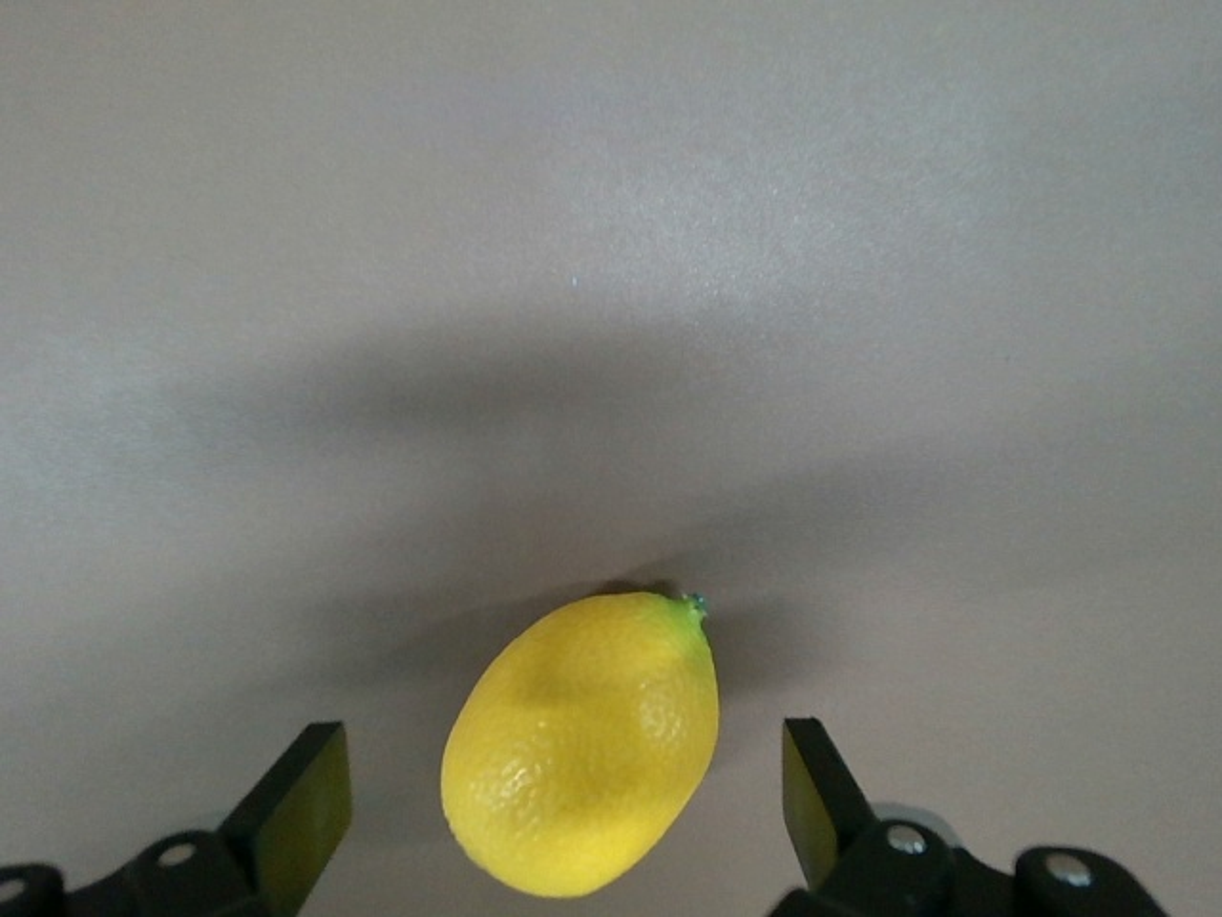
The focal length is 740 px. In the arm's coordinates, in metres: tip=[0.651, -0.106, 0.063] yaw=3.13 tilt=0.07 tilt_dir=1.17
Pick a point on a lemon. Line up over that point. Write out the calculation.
Lemon: pixel (583, 736)
Spot straight below the gripper: (573, 684)
Offset right in the image ≈ 0.003 m
Offset up in the image ≈ -0.010 m
Image right, in the arm's axes = (cos(yaw), sin(yaw)) = (cos(3.13), sin(3.13)) = (-1.000, 0.012)
Image up, in the arm's axes = (-sin(yaw), cos(yaw)) = (-0.012, -1.000)
Move = offset right × image right + offset up × image up = 0.003 × (-1.000, 0.012) + (-0.010) × (-0.012, -1.000) = (-0.003, 0.010) m
Goal = tip + move = (0.651, -0.106) + (-0.003, 0.010) = (0.648, -0.096) m
Length of the move = √((-0.003)² + 0.010²) = 0.010 m
Lined up before the move (within 0.02 m)? 0.010 < 0.02, so yes
